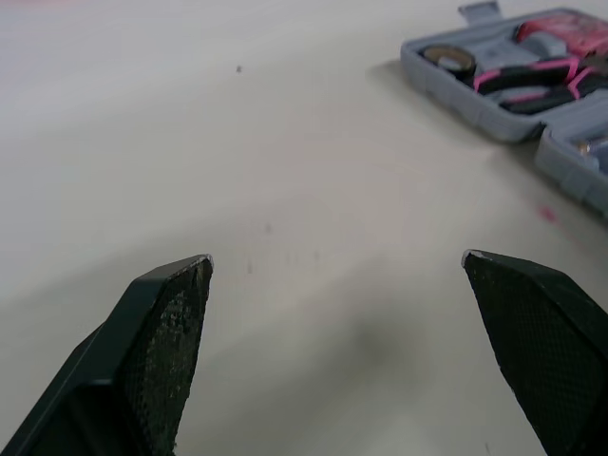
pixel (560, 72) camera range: 0.255 m
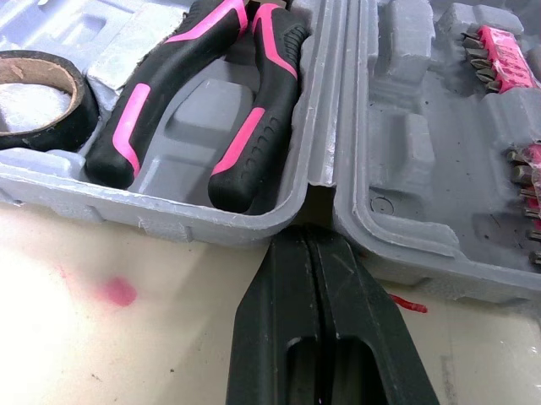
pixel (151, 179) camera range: 0.101 m
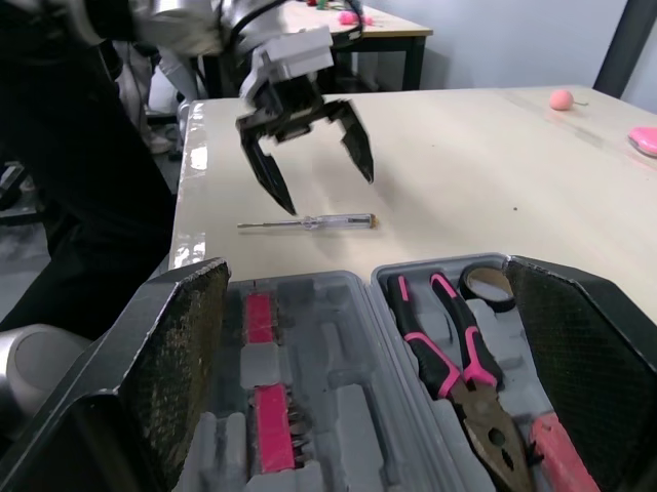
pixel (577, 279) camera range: 0.074 m
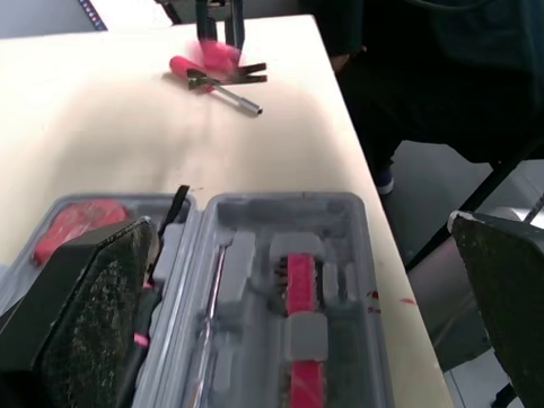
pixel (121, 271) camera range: 0.083 m
